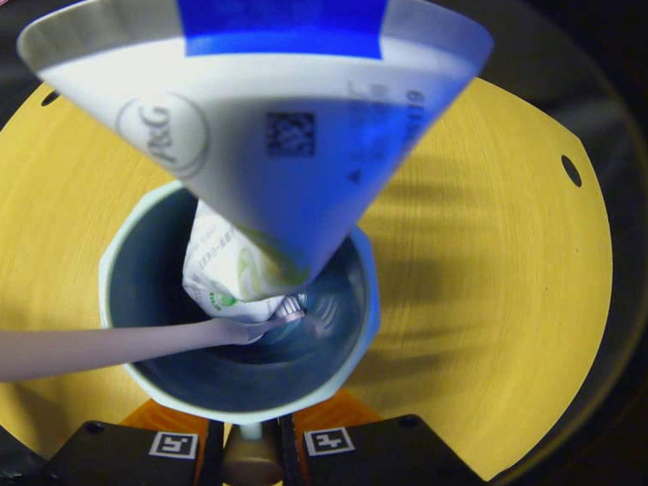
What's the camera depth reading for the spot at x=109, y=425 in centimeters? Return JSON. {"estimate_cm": 5.0}
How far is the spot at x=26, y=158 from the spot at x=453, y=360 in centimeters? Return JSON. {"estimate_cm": 55.8}
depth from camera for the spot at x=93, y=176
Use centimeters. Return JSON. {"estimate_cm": 19.0}
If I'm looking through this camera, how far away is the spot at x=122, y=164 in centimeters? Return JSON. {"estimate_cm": 19.8}
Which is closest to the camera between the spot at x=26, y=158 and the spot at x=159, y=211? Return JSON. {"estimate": "spot at x=159, y=211"}
